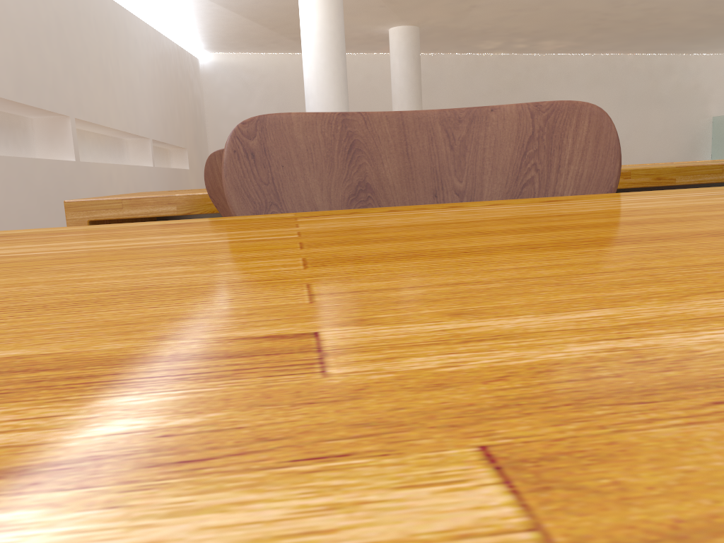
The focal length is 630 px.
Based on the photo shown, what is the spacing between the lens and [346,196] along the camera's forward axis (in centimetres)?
60

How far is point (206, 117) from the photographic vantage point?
33.2ft

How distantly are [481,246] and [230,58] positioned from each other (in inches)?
418

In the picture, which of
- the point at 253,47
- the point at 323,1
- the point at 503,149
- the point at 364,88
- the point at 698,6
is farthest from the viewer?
the point at 364,88

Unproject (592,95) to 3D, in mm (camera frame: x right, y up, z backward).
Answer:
(3978, 3028, -10805)

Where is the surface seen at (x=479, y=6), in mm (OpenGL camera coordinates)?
(1485, 3361, -7959)

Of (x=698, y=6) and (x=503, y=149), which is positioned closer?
(x=503, y=149)

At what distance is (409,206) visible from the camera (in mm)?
445

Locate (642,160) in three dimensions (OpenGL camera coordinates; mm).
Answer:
(4955, 1956, -11083)

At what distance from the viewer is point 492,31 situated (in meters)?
9.13

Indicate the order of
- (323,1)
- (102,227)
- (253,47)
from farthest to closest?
(253,47) > (323,1) > (102,227)

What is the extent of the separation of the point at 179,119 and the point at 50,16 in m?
4.16

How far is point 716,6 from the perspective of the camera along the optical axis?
8036mm

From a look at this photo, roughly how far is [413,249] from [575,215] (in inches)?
4.9

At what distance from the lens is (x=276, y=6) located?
746 cm

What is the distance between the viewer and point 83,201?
4.64 ft

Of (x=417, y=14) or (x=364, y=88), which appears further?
(x=364, y=88)

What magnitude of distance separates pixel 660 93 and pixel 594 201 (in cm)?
1210

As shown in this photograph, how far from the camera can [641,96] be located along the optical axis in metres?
10.9

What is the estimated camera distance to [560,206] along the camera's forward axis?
364mm

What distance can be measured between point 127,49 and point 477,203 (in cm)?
552

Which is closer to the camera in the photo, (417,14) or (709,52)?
(417,14)

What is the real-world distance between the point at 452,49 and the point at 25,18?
7996 mm
